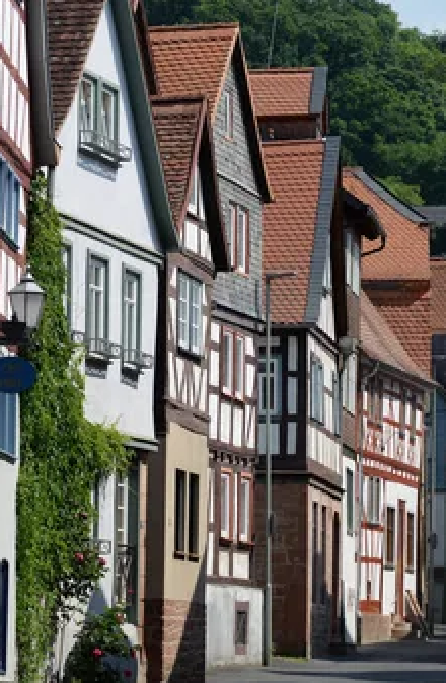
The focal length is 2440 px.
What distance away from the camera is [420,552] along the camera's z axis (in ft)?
236

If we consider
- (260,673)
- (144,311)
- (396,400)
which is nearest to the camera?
(144,311)

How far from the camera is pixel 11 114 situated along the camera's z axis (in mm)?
28461

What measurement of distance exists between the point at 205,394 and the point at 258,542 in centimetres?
1055

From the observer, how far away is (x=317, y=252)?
5108 centimetres

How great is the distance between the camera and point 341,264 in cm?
5358

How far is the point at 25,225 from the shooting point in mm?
29929

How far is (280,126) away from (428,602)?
57.9ft

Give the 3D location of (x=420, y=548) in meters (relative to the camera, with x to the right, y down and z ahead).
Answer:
(5.83, 6.10, 72.14)

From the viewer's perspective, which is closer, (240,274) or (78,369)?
(78,369)

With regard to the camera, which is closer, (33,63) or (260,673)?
(33,63)

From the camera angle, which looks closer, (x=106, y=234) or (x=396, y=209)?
(x=106, y=234)

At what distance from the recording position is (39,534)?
30070mm

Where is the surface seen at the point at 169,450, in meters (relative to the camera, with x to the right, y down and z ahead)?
(-0.80, 1.63, 36.30)

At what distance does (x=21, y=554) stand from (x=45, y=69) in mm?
5894

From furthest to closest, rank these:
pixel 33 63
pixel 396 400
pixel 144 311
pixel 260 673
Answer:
pixel 396 400 > pixel 260 673 > pixel 144 311 > pixel 33 63

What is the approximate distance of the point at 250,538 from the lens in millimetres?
47518

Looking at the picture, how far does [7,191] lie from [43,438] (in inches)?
139

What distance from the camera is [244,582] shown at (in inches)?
1828

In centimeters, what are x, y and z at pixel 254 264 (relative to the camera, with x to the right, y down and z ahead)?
(60, -148, 4692)

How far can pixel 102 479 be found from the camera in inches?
1316

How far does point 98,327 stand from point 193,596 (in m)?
6.25

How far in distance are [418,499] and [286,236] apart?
20756 mm
